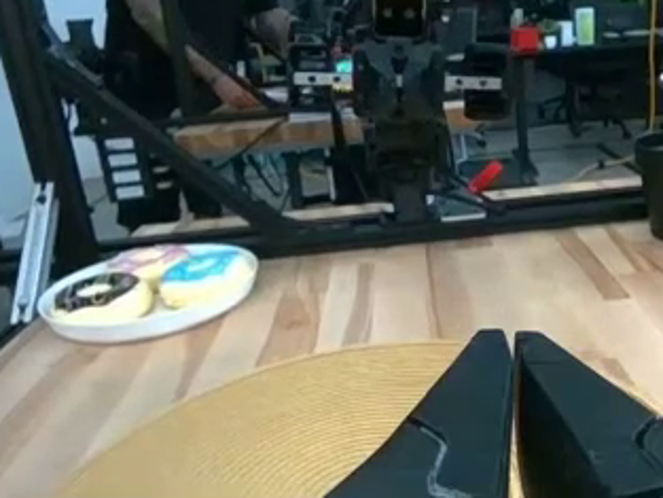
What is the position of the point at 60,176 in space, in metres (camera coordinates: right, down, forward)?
(-0.273, -0.074, 0.769)

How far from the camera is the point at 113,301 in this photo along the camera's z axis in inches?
24.79

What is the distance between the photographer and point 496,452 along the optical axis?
66 millimetres

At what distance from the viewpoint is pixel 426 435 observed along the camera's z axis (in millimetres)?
71

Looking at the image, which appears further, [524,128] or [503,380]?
[524,128]

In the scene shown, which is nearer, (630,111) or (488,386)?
(488,386)

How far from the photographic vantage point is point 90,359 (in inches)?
23.37

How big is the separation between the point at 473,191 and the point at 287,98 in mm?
1271

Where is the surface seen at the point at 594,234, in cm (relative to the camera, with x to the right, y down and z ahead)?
(28.4, -1.6, 71.0)

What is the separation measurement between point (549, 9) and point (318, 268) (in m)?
4.25

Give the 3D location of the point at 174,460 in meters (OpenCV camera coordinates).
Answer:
(-0.090, 0.126, 0.430)

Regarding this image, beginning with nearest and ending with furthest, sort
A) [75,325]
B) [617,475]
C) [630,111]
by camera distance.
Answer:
[617,475], [75,325], [630,111]

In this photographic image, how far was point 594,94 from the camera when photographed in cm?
472.9

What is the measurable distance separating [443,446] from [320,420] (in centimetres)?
38.9

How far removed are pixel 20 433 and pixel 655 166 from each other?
1.887 feet

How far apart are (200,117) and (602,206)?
1.43m

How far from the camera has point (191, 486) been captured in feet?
1.32

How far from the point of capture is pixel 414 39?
0.59 metres

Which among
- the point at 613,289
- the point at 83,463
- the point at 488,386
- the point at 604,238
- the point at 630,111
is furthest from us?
the point at 630,111

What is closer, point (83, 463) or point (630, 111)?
point (83, 463)

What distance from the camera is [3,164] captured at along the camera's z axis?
360.3 cm

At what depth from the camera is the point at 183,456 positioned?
0.43 m

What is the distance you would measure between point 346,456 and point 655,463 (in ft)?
1.17
